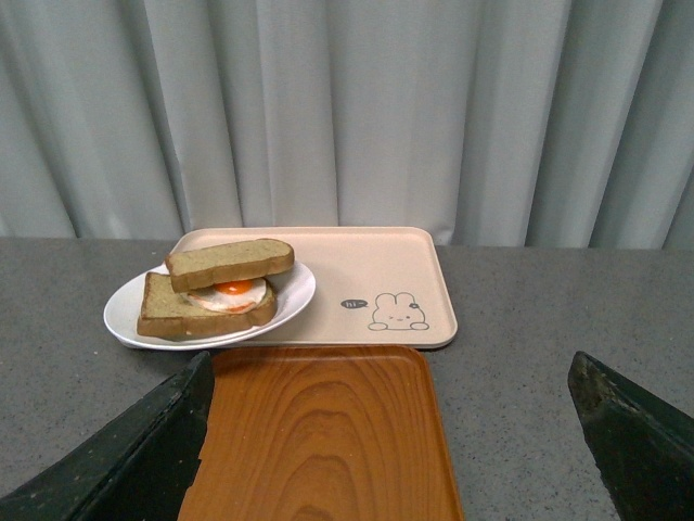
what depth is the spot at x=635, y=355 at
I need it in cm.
Around 45.2 cm.
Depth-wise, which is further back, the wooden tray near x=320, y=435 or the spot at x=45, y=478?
The wooden tray near x=320, y=435 is farther.
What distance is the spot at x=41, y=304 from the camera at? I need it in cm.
It's 54.1 cm away.
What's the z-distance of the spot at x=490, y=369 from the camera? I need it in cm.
43.5 cm from the camera.
